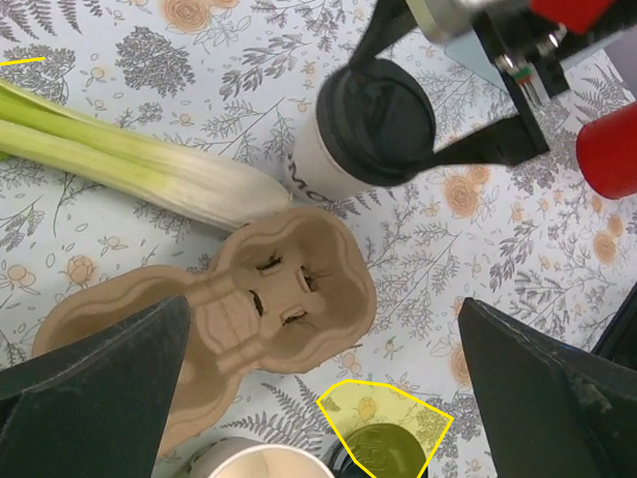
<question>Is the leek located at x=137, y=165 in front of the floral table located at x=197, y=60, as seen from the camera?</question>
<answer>Yep</answer>
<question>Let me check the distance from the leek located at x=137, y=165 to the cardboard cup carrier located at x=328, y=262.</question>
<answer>It comes to 152mm.</answer>
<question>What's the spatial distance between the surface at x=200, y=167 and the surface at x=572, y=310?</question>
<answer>Somewhere around 431mm.</answer>
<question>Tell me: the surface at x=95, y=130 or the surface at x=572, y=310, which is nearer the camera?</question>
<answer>Closer: the surface at x=95, y=130</answer>
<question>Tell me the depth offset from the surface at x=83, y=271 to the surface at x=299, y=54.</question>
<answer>It's 112mm farther away.</answer>
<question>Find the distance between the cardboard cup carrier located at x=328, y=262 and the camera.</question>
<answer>344mm or so.</answer>
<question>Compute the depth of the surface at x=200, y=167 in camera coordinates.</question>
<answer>The camera is 341mm from the surface at x=200, y=167.</answer>
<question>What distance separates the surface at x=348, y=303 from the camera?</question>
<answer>Depth: 344mm.</answer>
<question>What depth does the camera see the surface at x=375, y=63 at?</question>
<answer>The camera is 312mm from the surface at x=375, y=63.</answer>
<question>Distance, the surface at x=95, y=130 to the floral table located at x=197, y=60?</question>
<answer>Best guess: 120mm.</answer>
